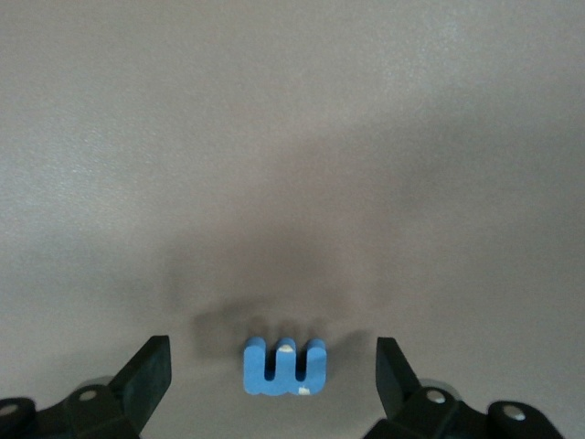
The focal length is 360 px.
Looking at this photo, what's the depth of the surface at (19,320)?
Roughly 15.9 centimetres.

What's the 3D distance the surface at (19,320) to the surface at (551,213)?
Somewhere around 24.1 centimetres.

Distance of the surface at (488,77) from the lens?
It's 14.2 centimetres away.

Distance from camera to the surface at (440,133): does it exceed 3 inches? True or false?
True.

